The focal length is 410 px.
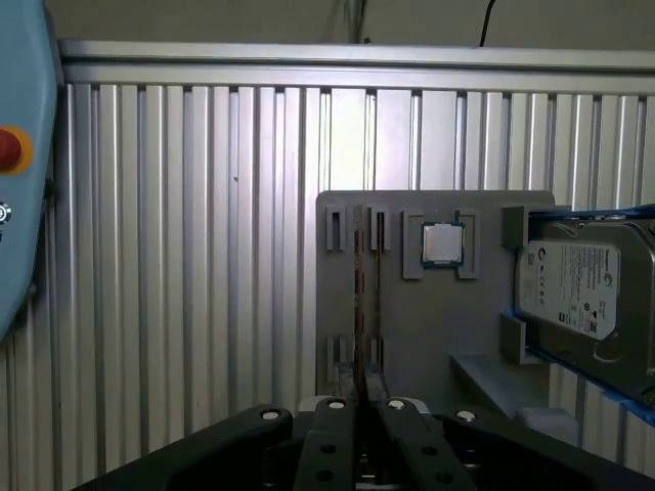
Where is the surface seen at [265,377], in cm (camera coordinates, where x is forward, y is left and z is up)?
(36.0, 5.6, -11.4)

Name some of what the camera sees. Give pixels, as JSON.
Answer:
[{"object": "ram", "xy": [360, 297]}]

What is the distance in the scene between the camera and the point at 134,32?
351 millimetres

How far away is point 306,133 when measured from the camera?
13.74 inches

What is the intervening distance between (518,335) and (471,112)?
0.628 feet

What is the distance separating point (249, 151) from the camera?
349 mm

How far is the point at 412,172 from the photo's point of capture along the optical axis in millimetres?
351

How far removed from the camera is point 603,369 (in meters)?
0.243

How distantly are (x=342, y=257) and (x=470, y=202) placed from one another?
11.9 centimetres

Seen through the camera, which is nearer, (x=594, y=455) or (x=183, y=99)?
(x=594, y=455)

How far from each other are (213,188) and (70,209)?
12.8 centimetres

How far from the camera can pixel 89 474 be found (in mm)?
363

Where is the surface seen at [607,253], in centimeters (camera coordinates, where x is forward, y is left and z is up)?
(23.8, -16.6, -0.2)

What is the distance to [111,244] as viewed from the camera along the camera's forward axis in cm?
35.3

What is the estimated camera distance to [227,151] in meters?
0.351

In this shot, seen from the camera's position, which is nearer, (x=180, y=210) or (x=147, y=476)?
(x=147, y=476)

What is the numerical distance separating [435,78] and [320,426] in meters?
0.326
